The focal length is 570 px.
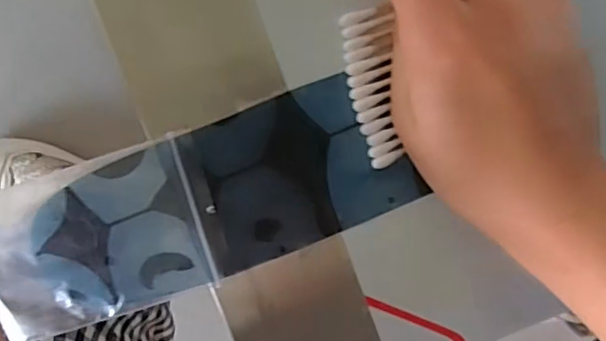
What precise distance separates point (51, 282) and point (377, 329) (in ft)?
0.456

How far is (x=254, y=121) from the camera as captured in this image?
236 millimetres

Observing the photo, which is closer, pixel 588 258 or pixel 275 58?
pixel 588 258

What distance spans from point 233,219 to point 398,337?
90 millimetres

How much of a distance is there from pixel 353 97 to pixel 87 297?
137 mm

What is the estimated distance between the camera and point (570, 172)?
0.207 m

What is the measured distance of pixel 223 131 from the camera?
23.4 centimetres

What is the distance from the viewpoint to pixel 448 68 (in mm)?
198

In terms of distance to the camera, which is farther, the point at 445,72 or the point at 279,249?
the point at 279,249

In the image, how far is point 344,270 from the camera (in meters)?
0.247

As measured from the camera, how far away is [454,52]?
19.7cm

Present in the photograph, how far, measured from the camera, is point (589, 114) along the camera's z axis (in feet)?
0.736

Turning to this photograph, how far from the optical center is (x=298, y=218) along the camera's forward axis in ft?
0.793

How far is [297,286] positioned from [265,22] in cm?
11.1

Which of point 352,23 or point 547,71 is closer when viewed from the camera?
point 547,71

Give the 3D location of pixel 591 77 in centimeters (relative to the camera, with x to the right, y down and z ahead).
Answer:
(11.3, -3.6, 22.7)

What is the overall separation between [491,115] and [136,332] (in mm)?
310

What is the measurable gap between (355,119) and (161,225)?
0.296ft

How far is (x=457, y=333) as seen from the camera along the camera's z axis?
255mm

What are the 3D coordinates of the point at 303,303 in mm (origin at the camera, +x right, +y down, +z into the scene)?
(0, 57, 246)

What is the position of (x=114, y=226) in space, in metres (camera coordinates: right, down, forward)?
(-0.077, 0.023, 0.234)
